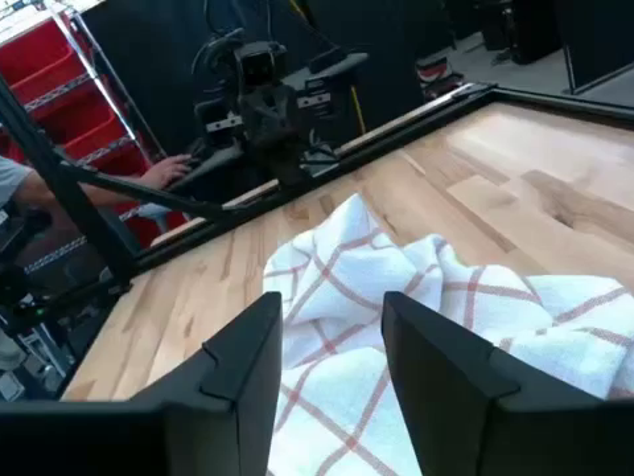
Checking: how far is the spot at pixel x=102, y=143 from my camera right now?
95 inches
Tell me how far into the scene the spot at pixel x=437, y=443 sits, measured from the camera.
3 inches
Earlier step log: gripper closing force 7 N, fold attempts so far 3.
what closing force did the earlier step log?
7 N
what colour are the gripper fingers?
The gripper fingers are black.
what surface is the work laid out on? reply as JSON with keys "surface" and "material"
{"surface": "tabletop", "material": "wood"}
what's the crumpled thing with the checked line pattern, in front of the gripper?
a cloth, like a dish towel
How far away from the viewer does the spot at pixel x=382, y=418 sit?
12 inches
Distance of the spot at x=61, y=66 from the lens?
89 inches
